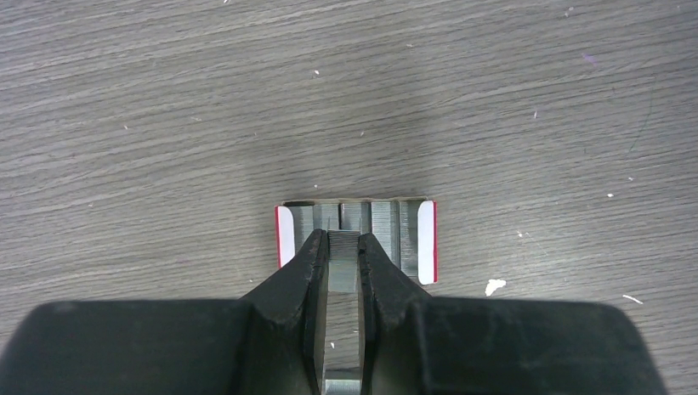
Q1. How far is the spot at pixel (x=378, y=160) from me, looking through this camera?
A1. 6.8 in

Q2. How far is the spot at pixel (x=520, y=95) from me, looking through this camera?
A2. 6.6 in

Q3. How far is the spot at pixel (x=250, y=119) from me, looking through this camera?
A3. 6.8 in

Q4. How far is the spot at pixel (x=416, y=35) from me, looking through this camera?
A4. 6.6 in

Q5. How far is the spot at pixel (x=630, y=222) from me, looking through this camera?
A5. 6.7 in

Q6. How far is the spot at pixel (x=69, y=185) from me, looking through this camera?
A6. 7.0 in

Q7. What's the z-distance of the spot at pixel (x=576, y=272) from the camera?
A7. 6.8 in

